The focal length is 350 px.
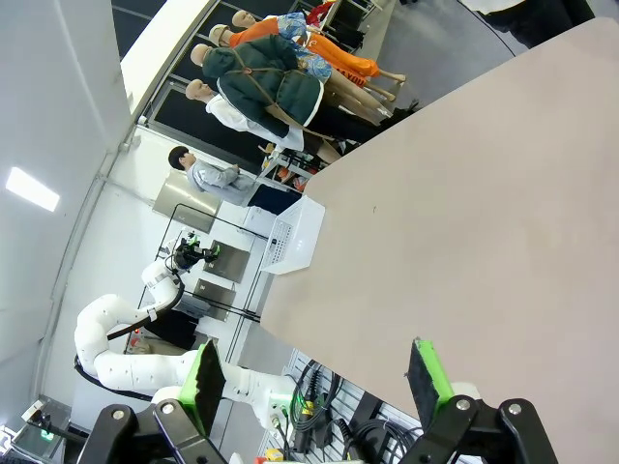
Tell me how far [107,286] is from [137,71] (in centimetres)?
264.6

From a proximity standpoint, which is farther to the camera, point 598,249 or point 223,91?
point 223,91

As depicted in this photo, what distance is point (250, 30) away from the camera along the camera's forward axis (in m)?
2.050

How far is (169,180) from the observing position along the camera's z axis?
13.337 feet

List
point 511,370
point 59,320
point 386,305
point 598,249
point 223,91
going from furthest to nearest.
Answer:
point 59,320 > point 223,91 > point 386,305 > point 511,370 > point 598,249

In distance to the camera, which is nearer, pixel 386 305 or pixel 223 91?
pixel 386 305

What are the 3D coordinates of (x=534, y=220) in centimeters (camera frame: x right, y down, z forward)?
(27.5, -2.8, 37.0)

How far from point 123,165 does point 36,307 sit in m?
2.026

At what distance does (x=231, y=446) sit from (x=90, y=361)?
10.113ft

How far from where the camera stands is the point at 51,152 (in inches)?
84.26

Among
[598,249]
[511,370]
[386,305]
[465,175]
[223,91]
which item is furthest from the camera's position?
[223,91]

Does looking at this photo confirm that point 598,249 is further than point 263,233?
No

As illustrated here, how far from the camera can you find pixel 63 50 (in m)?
1.588

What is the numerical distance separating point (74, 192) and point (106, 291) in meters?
1.291

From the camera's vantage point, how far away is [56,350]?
3369mm

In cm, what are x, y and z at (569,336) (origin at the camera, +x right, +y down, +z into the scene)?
(26.0, 9.4, 27.5)

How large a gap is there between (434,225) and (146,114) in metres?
4.354

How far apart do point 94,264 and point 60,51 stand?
2.761m

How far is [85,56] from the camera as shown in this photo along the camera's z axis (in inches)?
75.30

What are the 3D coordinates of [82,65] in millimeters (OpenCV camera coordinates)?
(-1677, -1311, 1944)

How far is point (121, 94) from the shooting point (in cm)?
303.5

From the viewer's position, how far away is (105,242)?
12.273 ft

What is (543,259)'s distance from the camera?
1.116 ft
